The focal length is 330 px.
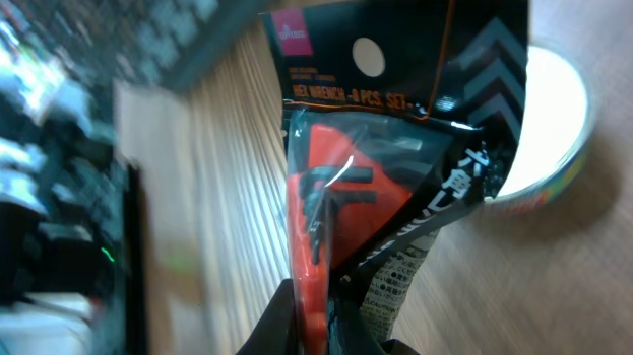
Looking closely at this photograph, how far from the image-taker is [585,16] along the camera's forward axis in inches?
6.37

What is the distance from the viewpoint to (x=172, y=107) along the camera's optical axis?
42.7 centimetres

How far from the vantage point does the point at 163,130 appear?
0.425 m

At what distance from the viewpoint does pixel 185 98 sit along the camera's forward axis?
410mm

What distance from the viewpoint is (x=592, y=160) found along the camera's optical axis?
0.473 feet

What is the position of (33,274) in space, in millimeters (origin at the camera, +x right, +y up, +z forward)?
(-239, -82, 275)

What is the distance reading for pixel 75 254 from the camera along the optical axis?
310 mm

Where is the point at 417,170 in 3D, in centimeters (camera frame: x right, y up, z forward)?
(2.6, 0.2, 8.5)

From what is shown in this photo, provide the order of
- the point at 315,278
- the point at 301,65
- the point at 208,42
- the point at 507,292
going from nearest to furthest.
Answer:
the point at 315,278, the point at 301,65, the point at 507,292, the point at 208,42

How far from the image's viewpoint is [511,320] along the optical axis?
0.146 metres

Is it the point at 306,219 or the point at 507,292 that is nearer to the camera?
the point at 306,219

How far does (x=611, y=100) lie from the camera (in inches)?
5.76

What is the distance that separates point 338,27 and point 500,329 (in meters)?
0.146

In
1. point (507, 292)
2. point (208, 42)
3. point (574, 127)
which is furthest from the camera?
point (208, 42)

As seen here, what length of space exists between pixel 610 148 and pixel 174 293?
33.4cm

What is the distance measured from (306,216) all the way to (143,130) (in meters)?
0.456

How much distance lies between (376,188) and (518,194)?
0.079 metres

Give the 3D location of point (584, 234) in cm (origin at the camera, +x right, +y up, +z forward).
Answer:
(11.4, -2.4, 13.9)

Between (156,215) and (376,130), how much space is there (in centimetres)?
34.8

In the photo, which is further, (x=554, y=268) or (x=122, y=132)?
(x=122, y=132)

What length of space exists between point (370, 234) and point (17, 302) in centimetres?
31.7

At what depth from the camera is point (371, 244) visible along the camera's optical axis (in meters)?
0.088

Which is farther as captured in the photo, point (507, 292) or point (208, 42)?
point (208, 42)
